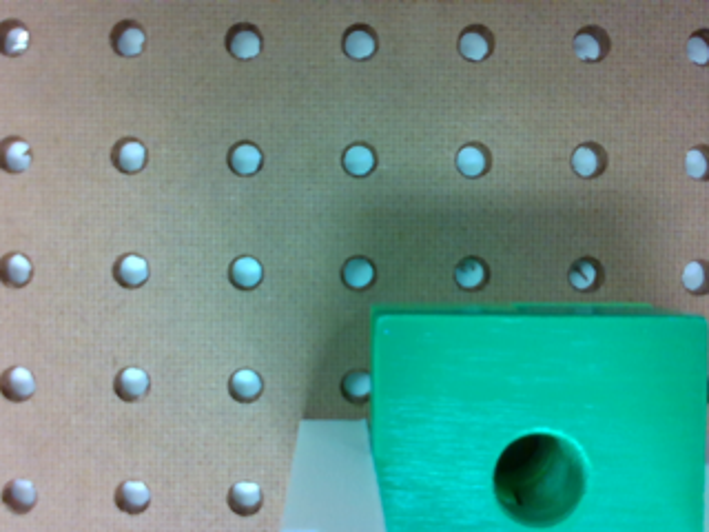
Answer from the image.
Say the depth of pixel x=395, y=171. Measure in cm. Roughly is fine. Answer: The depth is 15 cm.
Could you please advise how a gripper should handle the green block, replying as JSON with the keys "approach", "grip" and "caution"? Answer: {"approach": "Come in from above with the jaws lined up to two opposite sides", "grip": "Close firmly and evenly on the flat side faces", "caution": "Avoid catching a fingertip in the round hole in its face"}
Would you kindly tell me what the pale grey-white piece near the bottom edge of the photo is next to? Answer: The green block
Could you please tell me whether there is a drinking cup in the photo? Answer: No, there is no drinking cup in view.
